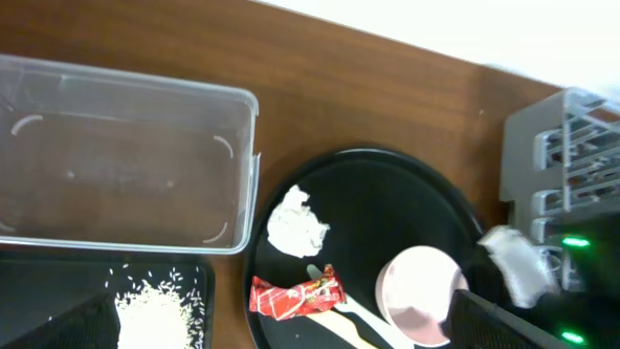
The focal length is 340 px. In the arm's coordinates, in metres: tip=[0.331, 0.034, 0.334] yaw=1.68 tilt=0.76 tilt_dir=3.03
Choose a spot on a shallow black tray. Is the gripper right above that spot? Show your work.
Shallow black tray: pixel (16, 288)
Where the gripper would land: (231, 292)
Error right in the picture: about -0.239 m
Error up in the picture: about 0.002 m
Picture right, in the arm's axes = (cos(yaw), sin(yaw)) = (cos(1.68), sin(1.68)) = (-0.109, 0.994)
Picture up, in the arm's axes = (-sin(yaw), cos(yaw)) = (-0.994, -0.109)
Move = error right * picture right + error up * picture up = -0.239 * (-0.109, 0.994) + 0.002 * (-0.994, -0.109) = (0.024, -0.238) m
Goal = tip + move = (0.331, 0.034) + (0.024, -0.238) = (0.355, -0.204) m
Distance to move = sqrt(0.024^2 + (-0.238)^2) = 0.239 m
Lined up (within 0.02 m)? 0.239 >= 0.02, so no
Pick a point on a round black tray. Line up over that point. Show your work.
Round black tray: pixel (391, 205)
Where the gripper would land: (231, 292)
Error right in the picture: about 0.225 m
Error up in the picture: about 0.122 m
Picture right, in the arm's axes = (cos(yaw), sin(yaw)) = (cos(1.68), sin(1.68)) = (-0.109, 0.994)
Picture up, in the arm's axes = (-sin(yaw), cos(yaw)) = (-0.994, -0.109)
Move = error right * picture right + error up * picture up = 0.225 * (-0.109, 0.994) + 0.122 * (-0.994, -0.109) = (-0.146, 0.210) m
Goal = tip + move = (0.331, 0.034) + (-0.146, 0.210) = (0.185, 0.244) m
Distance to move = sqrt((-0.146)^2 + 0.210^2) = 0.256 m
Already lined up (within 0.02 m)? 0.256 >= 0.02, so no
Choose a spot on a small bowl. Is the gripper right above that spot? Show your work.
Small bowl: pixel (421, 278)
Where the gripper would land: (231, 292)
Error right in the picture: about 0.257 m
Error up in the picture: about 0.019 m
Picture right, in the arm's axes = (cos(yaw), sin(yaw)) = (cos(1.68), sin(1.68)) = (-0.109, 0.994)
Picture up, in the arm's axes = (-sin(yaw), cos(yaw)) = (-0.994, -0.109)
Move = error right * picture right + error up * picture up = 0.257 * (-0.109, 0.994) + 0.019 * (-0.994, -0.109) = (-0.047, 0.253) m
Goal = tip + move = (0.331, 0.034) + (-0.047, 0.253) = (0.284, 0.287) m
Distance to move = sqrt((-0.047)^2 + 0.253^2) = 0.257 m
Lined up (within 0.02 m)? 0.257 >= 0.02, so no
